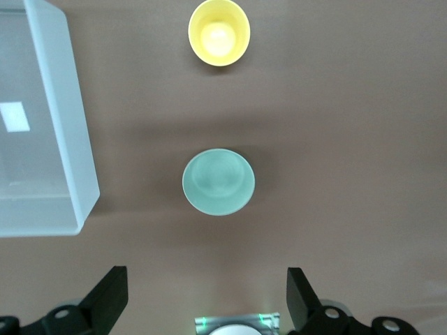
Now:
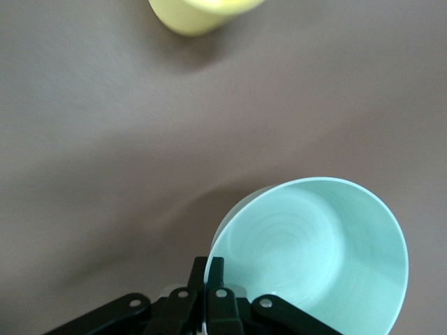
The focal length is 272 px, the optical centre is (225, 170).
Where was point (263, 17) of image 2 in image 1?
[249, 54]
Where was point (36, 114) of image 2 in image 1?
[136, 66]
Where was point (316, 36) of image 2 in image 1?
[275, 71]
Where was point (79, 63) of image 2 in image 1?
[160, 50]
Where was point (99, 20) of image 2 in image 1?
[174, 35]
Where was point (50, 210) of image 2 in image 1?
[128, 107]
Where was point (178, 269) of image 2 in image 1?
[170, 156]
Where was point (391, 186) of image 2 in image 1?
[296, 165]
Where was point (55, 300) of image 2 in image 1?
[116, 146]
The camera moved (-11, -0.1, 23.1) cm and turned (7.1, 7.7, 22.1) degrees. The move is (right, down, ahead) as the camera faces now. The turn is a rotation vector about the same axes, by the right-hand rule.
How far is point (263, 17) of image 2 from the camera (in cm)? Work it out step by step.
In image 1: (249, 54)
Lens distortion: small
With the camera's turn undone = (249, 54) rotated by (-7.1, -7.7, -22.1) degrees = (175, 97)
Parallax in x = 175 - 263 = -88 px
Pixels from centre = 175 - 225 = -50 px
Depth = (focal length × move right - pixels from centre × move ahead) / parallax = (272 × (-11) - (-50) × 23.1) / (-88) = (-2992 - (-1155)) / (-88) = -1837 / (-88) = 20.9 cm
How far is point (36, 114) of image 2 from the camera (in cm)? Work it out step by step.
In image 1: (136, 66)
Lens distortion: small
With the camera's turn undone = (136, 66) rotated by (-7.1, -7.7, -22.1) degrees = (70, 146)
Parallax in x = 70 - 36 = 34 px
Pixels from centre = 70 - 225 = -155 px
Depth = (focal length × move right - pixels from centre × move ahead) / parallax = (272 × (-11) - (-155) × 23.1) / 34 = (-2992 - (-3580.5)) / 34 = 588.5 / 34 = 17.3 cm
